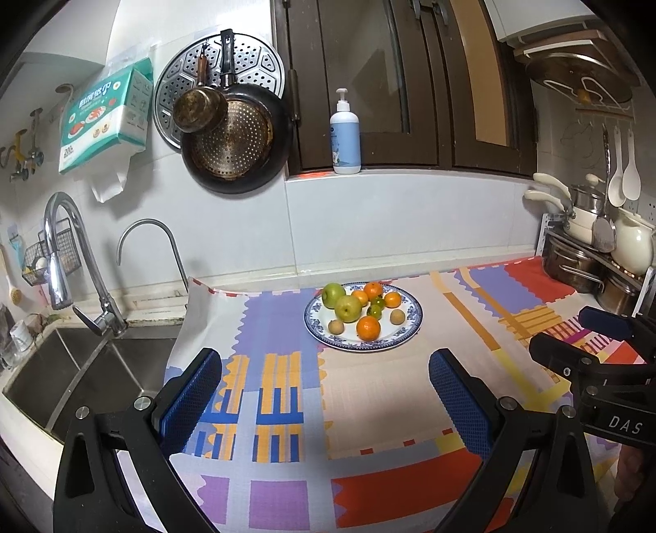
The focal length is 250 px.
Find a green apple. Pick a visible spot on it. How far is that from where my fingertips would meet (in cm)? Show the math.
Where the fingertips would meet: pixel (324, 344), depth ≈ 13.1 cm
Green apple: pixel (333, 291), depth ≈ 47.7 cm
Forward = object depth − fingertip depth = 47.7 − 13.1 = 34.6 cm
Right of the fingertips ≈ 1.6 cm
Down from the fingertips ≈ -1.1 cm
Total distance = √(forward² + right² + down²) = √(34.6² + 1.6² + (-1.1)²) = 34.7 cm
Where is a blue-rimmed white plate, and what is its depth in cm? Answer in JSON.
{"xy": [317, 315], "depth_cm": 47.1}
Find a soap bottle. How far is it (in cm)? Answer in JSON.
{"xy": [345, 123], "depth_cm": 42.8}
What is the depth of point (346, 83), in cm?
45.1
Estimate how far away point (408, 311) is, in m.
0.454
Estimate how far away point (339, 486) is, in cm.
19.6
